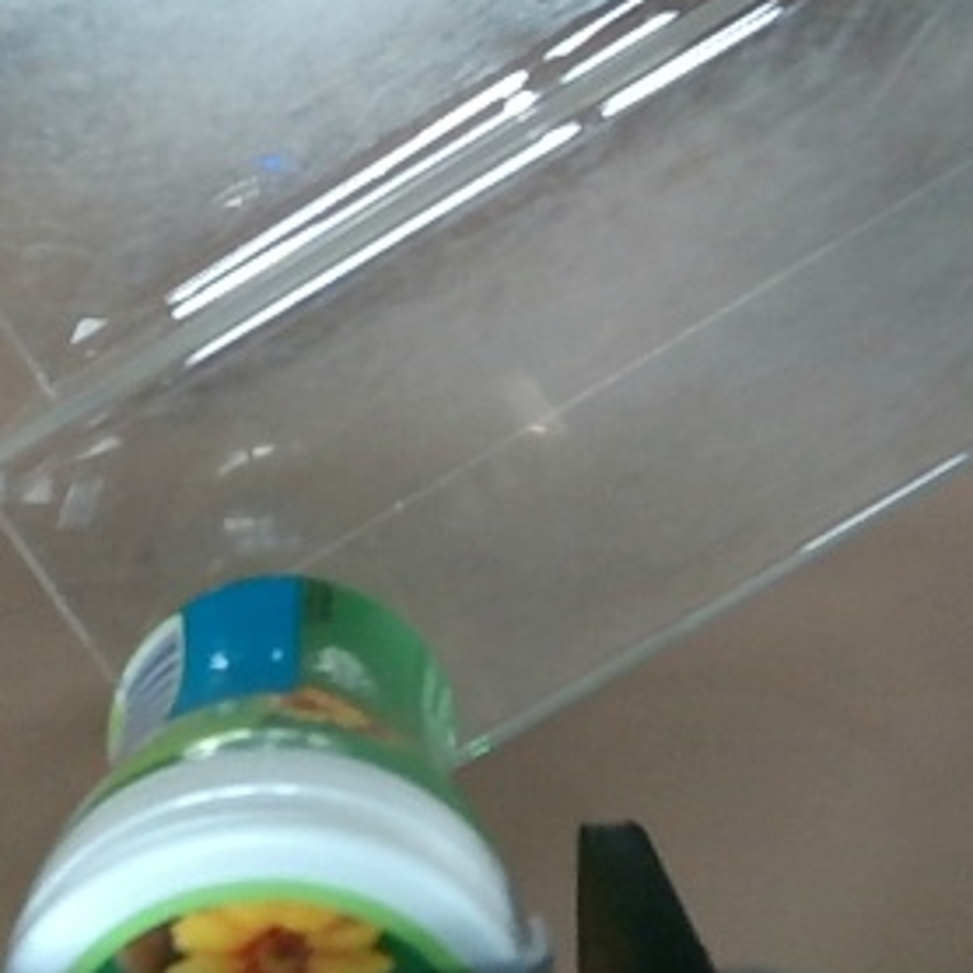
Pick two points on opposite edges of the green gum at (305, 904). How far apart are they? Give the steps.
True span ≈ 4.6 cm
Opposite edges: (22, 904), (516, 904)
Apparent span = 516 − 22 = 494 px
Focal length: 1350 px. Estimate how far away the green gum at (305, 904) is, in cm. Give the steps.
Distance = focal length × true span ÷ apparent span = 1350 × 4.6 ÷ 494 = 12.6 cm
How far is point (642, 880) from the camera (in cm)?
12.5
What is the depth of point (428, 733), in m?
0.169
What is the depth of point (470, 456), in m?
0.203
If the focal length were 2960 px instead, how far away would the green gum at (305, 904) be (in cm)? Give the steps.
Distance = focal length × true span ÷ apparent span = 2960 × 4.6 ÷ 494 = 27.6 cm
